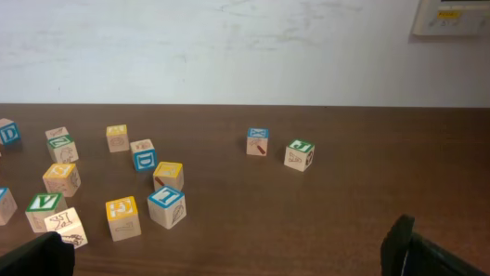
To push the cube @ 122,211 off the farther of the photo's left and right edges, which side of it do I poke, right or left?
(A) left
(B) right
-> (A) left
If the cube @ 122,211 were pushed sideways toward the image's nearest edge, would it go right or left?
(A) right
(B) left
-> (B) left
